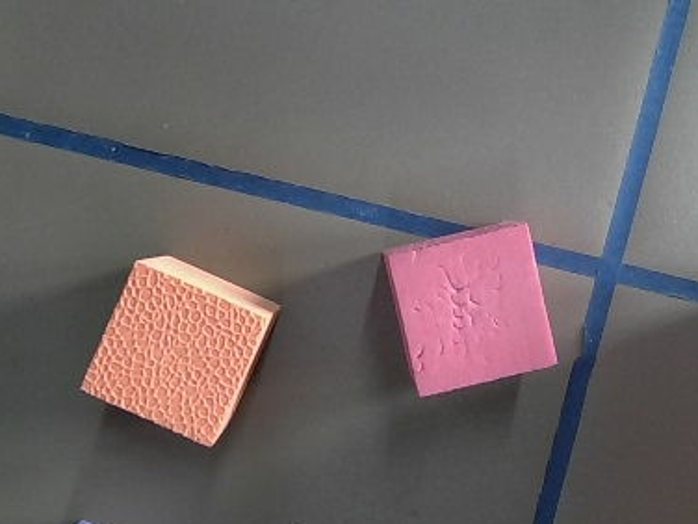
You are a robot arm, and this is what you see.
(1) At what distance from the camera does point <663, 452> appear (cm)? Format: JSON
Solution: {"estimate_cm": 41.5}
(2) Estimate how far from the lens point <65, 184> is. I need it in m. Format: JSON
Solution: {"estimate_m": 0.412}
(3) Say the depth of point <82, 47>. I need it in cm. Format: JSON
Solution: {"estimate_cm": 41.0}
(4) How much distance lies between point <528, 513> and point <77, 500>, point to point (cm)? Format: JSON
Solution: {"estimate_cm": 22.0}
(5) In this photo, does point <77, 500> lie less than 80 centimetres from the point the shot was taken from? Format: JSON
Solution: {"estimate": true}
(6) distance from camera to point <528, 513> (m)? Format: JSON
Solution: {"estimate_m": 0.416}
